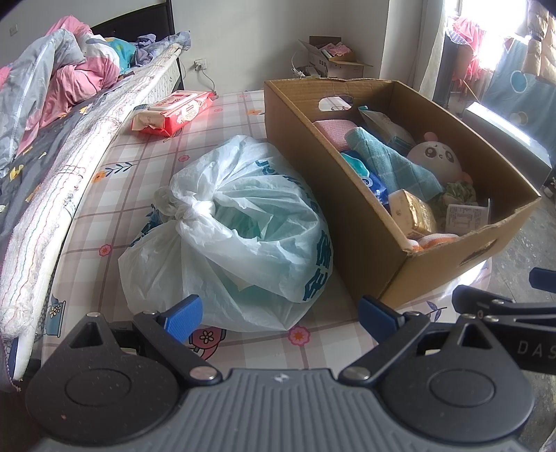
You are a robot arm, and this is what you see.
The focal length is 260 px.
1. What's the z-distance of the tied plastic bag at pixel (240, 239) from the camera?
about 18.6cm
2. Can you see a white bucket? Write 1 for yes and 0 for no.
0
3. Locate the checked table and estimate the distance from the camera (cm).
(243, 115), 55.0cm
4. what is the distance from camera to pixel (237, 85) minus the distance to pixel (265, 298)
about 161.6cm
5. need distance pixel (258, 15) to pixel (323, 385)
about 215.8cm
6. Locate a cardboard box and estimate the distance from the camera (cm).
(368, 222), 20.1cm
